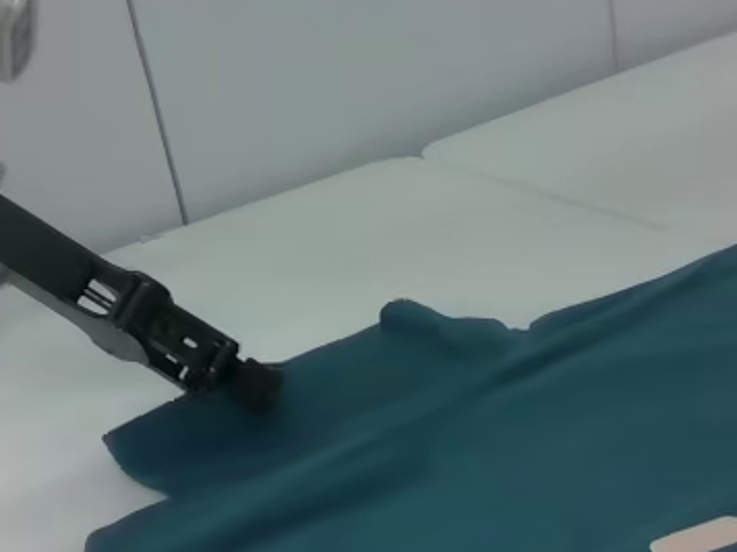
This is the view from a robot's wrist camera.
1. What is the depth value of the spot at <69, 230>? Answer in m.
Somewhere near 0.88 m.
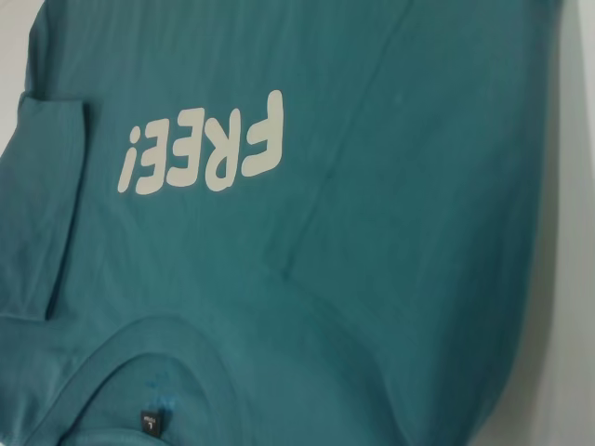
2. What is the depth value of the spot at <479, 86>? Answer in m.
Somewhere near 0.23 m.
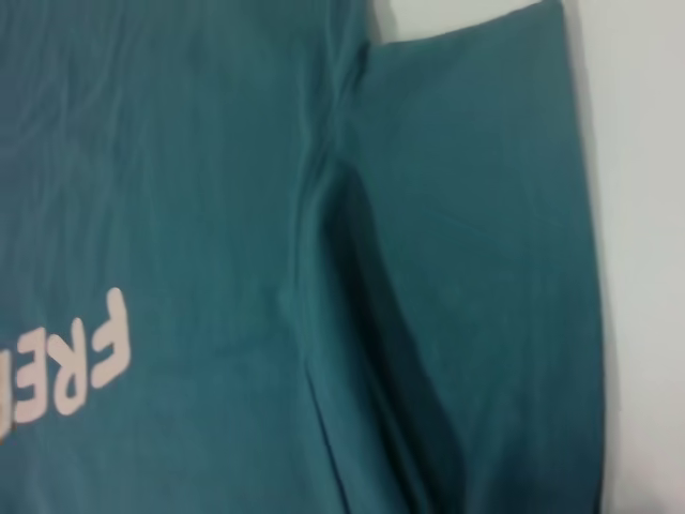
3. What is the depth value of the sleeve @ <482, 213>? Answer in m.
Somewhere near 0.23 m.
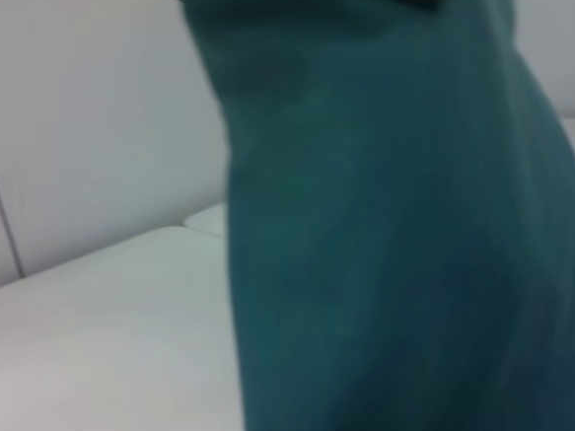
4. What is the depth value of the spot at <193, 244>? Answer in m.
Somewhere near 0.64 m.
